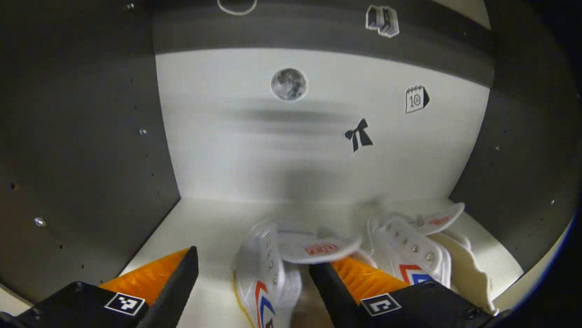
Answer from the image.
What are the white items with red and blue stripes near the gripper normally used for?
Wearing on the feet
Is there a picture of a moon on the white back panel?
Yes, there is a round grey moon picture on the back panel.
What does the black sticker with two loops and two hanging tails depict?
A ribbon bow
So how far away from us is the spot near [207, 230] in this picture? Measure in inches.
Roughly 9.6 inches.
